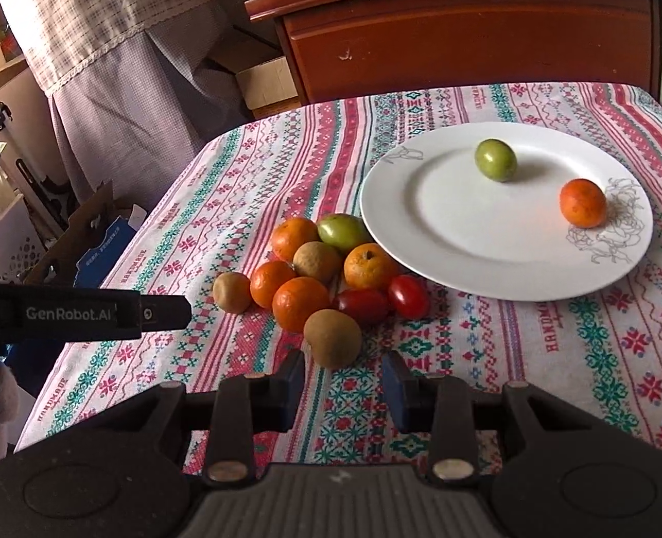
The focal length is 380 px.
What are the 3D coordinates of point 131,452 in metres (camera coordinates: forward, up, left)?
(0.056, -0.033, 0.036)

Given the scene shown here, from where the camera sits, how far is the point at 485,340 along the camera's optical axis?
0.177 metres

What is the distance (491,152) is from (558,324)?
0.452ft

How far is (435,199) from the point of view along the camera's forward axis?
0.257 meters

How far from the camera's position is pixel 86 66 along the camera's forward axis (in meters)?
0.457

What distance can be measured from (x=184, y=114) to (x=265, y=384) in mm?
583

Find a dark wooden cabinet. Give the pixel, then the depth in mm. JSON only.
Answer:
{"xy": [474, 35], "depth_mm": 333}

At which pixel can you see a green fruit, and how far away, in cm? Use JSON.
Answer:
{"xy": [494, 158], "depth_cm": 24.7}

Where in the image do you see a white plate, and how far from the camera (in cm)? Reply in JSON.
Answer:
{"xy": [447, 225], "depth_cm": 23.6}

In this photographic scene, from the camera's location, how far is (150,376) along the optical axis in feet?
0.711

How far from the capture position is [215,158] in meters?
0.429

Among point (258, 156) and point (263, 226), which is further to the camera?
point (258, 156)

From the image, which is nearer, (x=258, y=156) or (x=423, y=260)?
(x=423, y=260)

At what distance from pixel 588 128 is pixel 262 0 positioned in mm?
366

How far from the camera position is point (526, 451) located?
0.056 m

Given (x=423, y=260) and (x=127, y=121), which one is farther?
(x=127, y=121)

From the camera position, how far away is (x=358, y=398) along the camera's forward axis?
175 millimetres

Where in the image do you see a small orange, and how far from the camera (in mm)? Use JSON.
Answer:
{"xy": [582, 202], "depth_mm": 194}

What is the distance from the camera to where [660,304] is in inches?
6.02

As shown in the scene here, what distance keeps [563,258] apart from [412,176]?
0.130 meters

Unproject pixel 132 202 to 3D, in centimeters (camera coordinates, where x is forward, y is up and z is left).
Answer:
(61.7, 12.0, 35.8)
